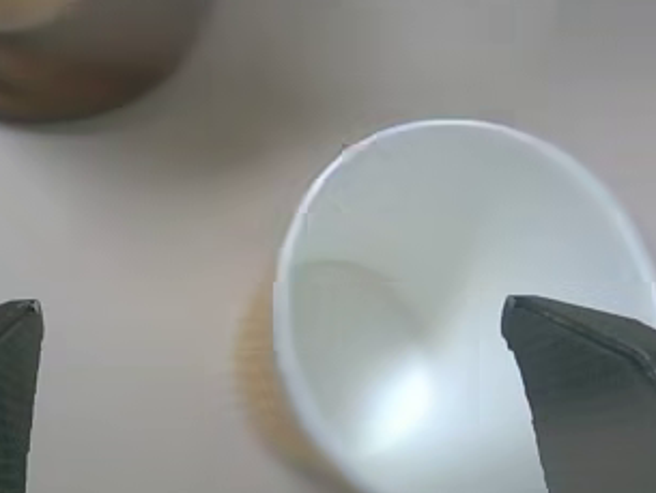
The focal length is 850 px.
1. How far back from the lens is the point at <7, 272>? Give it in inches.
I'd say 8.2 in.
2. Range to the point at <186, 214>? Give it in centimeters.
About 22.7 cm from the camera.
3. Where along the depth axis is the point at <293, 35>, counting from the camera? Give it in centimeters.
It's about 24.8 cm away.
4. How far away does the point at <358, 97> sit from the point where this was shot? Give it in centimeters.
25.0 cm.
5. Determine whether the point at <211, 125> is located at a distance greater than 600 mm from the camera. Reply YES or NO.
NO
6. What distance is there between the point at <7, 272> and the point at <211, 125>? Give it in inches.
I get 2.7 in.
